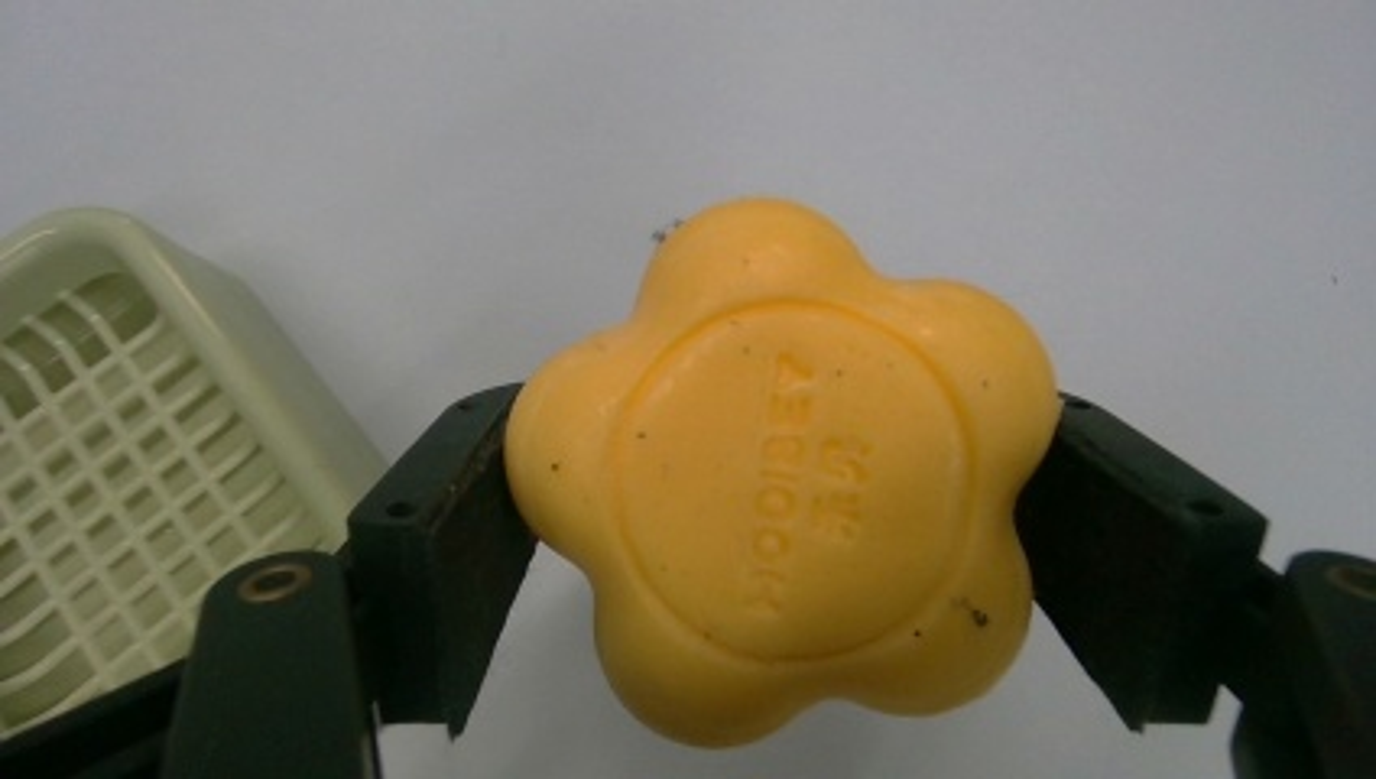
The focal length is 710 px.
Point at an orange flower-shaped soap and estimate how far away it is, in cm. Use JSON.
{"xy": [777, 446], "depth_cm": 6.8}
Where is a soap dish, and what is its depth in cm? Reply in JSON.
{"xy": [189, 462], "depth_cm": 14.9}
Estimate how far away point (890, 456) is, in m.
0.068
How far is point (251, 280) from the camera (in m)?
0.179
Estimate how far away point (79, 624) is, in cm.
14.0
